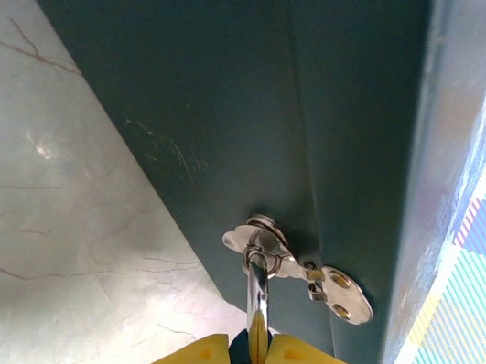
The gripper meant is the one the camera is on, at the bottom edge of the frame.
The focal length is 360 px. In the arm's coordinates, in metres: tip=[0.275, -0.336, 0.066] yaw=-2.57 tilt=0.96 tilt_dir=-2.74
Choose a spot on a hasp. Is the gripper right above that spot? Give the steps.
Hasp: at (274, 256)
Spot straight below the gripper: (128, 284)
Offset right in the picture ≈ 0.013 m
Offset up in the picture ≈ 0.025 m
Picture right, in the arm's axes = (cos(yaw), sin(yaw)) = (cos(-2.57), sin(-2.57)) = (-0.841, -0.541)
Picture up, in the arm's axes = (-sin(yaw), cos(yaw)) = (0.541, -0.841)
Move = offset right · picture right + offset up · picture up = 0.013 · (-0.841, -0.541) + 0.025 · (0.541, -0.841) = (0.003, -0.028) m
New position = tip + move = (0.275, -0.336) + (0.003, -0.028) = (0.278, -0.364) m
Distance to move = √(0.003² + (-0.028)²) = 0.028 m
Lined up (within 0.02 m)? 0.028 ≥ 0.02, so no
